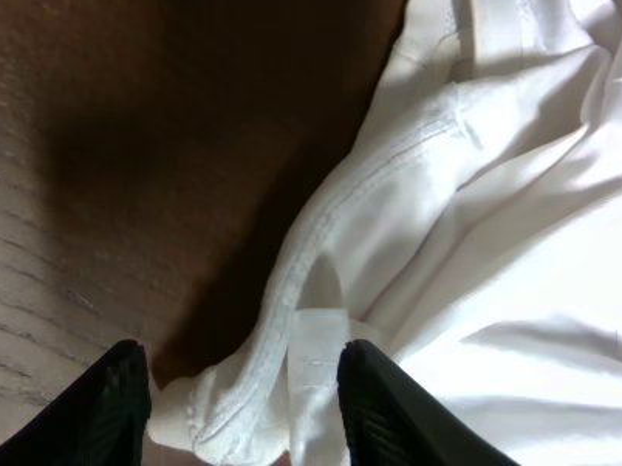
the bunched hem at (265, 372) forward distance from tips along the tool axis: 1.9 centimeters
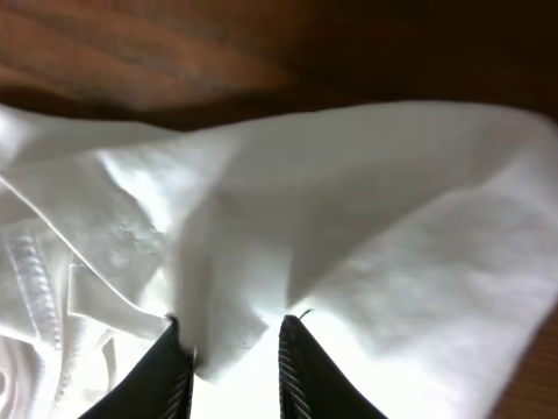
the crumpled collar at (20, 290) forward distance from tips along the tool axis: 3.1 centimeters
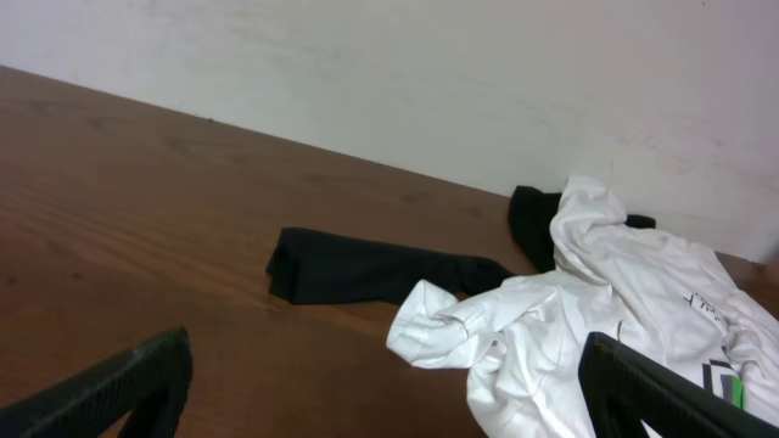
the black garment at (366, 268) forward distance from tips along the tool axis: 23.7 centimeters
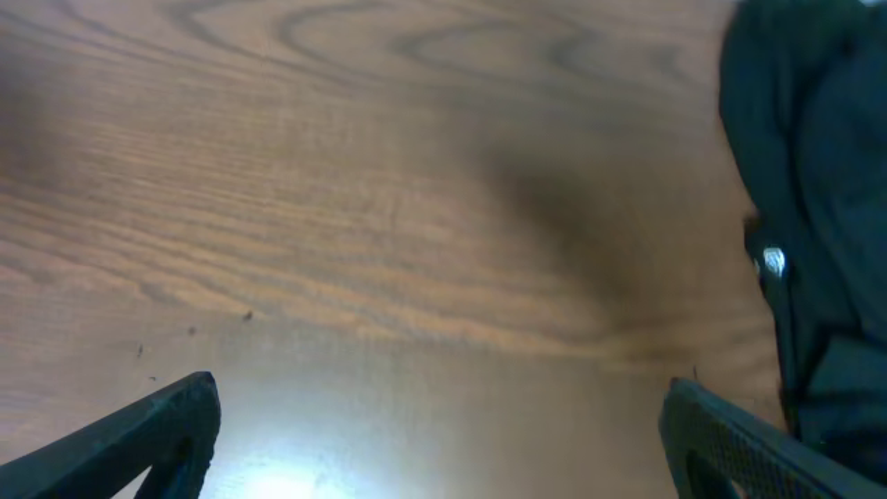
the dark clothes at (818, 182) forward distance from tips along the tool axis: 24.0 centimeters
